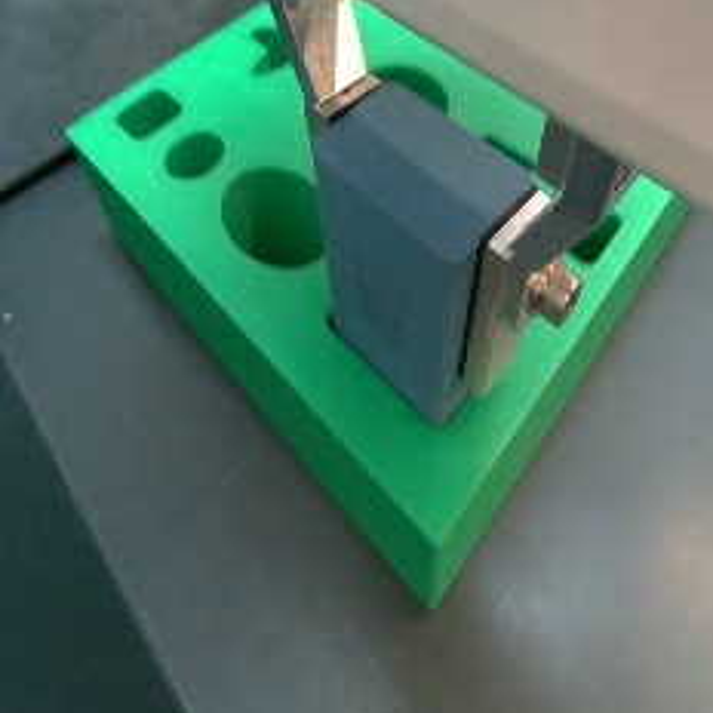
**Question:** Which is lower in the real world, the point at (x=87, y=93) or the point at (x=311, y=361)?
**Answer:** point at (x=87, y=93)

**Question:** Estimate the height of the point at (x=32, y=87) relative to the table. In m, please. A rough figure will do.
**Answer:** 0.03

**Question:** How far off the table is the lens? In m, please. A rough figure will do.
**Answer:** 0.18

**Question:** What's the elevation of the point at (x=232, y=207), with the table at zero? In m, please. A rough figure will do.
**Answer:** 0.04

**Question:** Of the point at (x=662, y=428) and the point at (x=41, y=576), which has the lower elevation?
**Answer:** point at (x=662, y=428)

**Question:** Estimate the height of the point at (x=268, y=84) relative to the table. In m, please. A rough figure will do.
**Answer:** 0.05

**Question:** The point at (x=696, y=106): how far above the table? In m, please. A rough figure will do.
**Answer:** 0.14

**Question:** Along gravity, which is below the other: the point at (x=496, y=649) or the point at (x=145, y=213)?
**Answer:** point at (x=496, y=649)

